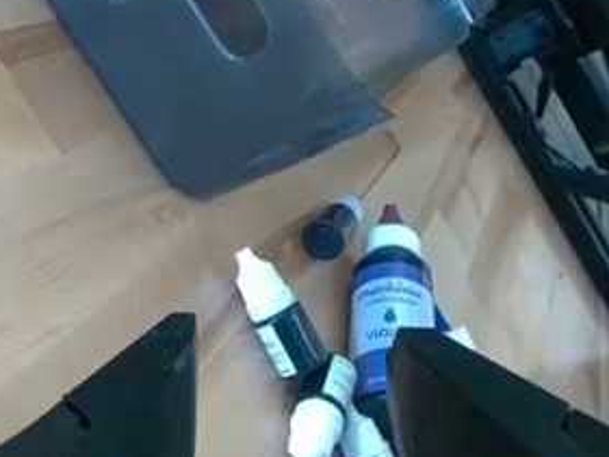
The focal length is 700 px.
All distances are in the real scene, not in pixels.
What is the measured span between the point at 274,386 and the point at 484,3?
0.555 metres

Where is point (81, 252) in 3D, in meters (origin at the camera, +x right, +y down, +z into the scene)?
(-0.064, 0.007, 0.195)

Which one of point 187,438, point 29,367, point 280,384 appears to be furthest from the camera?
point 280,384

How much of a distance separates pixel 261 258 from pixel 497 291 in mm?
247

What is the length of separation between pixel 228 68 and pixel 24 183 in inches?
2.68

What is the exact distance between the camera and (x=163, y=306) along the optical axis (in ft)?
0.703

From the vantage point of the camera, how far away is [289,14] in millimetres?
194

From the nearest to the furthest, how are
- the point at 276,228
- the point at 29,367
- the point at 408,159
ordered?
1. the point at 29,367
2. the point at 276,228
3. the point at 408,159

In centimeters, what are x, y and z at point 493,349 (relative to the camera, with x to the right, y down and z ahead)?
(10.8, 7.1, 42.1)

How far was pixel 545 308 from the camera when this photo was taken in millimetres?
539

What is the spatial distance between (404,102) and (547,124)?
1.067 feet

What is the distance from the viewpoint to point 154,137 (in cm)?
23.2

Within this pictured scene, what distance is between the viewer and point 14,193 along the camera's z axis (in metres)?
0.184

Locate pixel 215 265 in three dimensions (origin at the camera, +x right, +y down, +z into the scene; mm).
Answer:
(-31, 13, 243)

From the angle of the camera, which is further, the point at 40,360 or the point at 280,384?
the point at 280,384

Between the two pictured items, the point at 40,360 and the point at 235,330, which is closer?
the point at 40,360

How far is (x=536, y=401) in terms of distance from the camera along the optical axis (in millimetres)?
80

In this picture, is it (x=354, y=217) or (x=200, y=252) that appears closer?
(x=200, y=252)

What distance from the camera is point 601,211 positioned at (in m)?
0.732

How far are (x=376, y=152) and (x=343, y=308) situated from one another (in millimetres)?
127

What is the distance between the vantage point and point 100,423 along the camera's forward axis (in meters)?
0.068

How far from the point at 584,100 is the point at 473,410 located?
0.906m

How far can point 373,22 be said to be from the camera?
0.357 m
